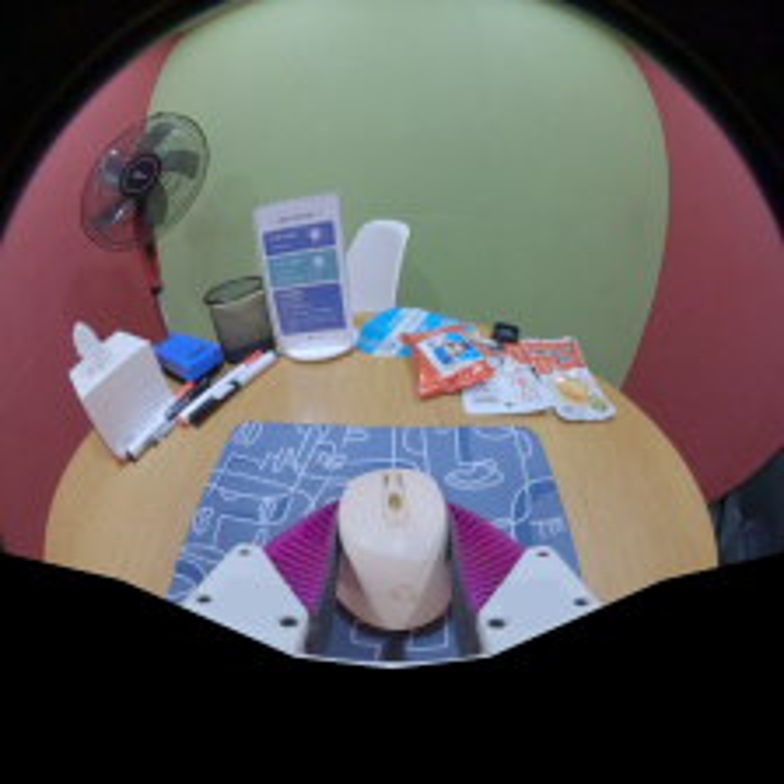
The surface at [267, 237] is 15.9 cm above the table.
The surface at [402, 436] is 0.0 cm above the table.
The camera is 21.0 cm above the table.
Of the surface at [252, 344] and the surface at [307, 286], the surface at [252, 344] is lower.
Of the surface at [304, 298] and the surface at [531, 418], the surface at [531, 418] is lower.
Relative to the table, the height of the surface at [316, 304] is 7.0 cm.
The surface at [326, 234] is 15.4 cm above the table.
